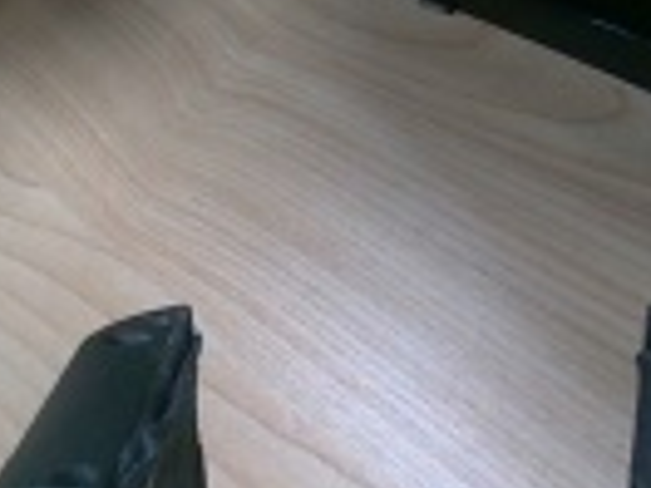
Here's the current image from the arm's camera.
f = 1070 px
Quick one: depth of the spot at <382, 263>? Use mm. Around 221 mm
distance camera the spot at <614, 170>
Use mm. Around 217 mm
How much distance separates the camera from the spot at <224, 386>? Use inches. Around 8.4 in
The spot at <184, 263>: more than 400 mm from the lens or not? No
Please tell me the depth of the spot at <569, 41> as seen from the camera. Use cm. Around 23.6 cm
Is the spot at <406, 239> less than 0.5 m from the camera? Yes
